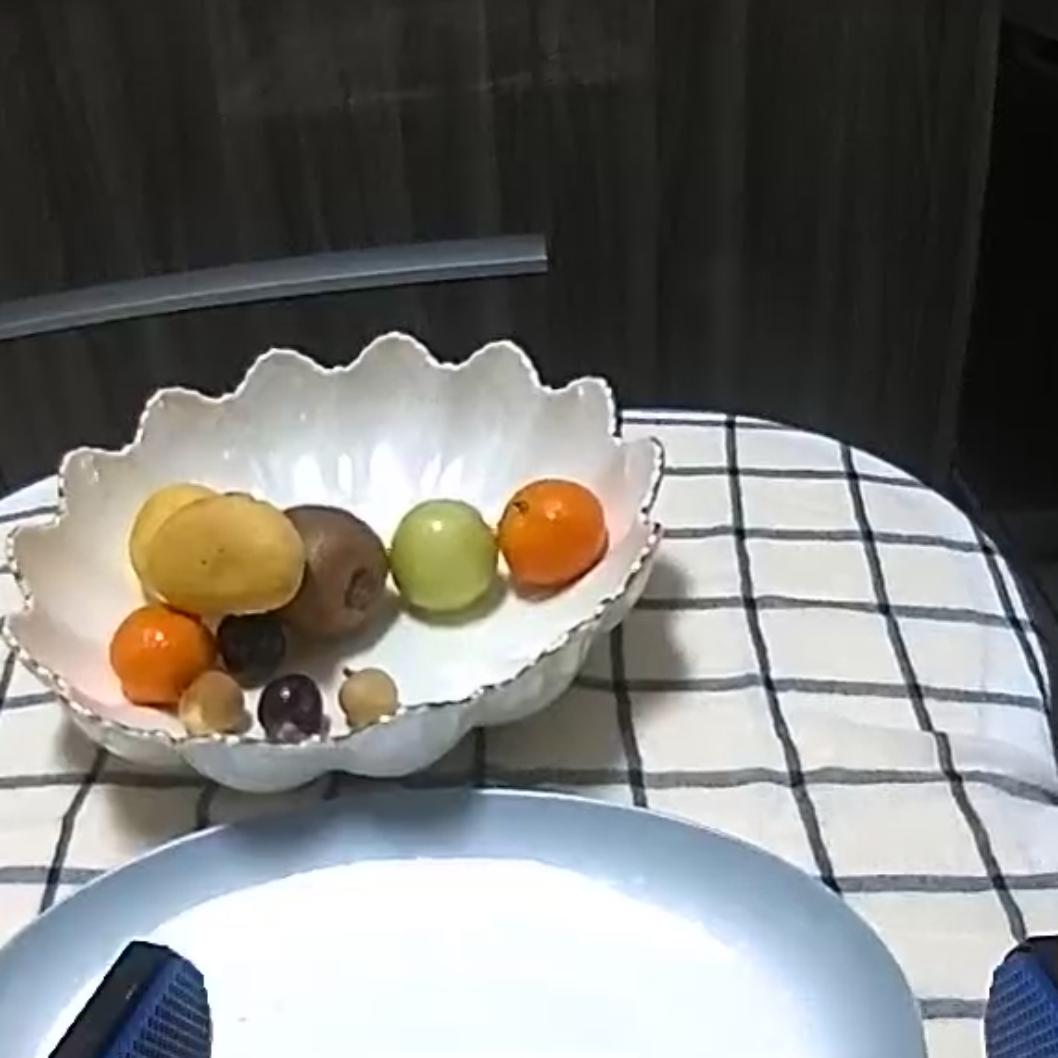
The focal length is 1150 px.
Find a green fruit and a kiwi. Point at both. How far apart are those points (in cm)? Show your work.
Green fruit: at (440, 545), depth ~ 48.7 cm
Kiwi: at (347, 571), depth ~ 47.3 cm
Offset across the image ~ 3.9 cm
Depth offset = 48.7 - 47.3 = 1.4 cm
Distance = sqrt(offset across the image**2 + depth offset**2) = sqrt(3.9**2 + 1.4**2) = 4.1 cm
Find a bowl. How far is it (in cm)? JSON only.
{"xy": [397, 428], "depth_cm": 58.2}
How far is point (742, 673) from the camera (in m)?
0.484
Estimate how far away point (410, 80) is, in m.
0.894
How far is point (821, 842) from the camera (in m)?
0.414
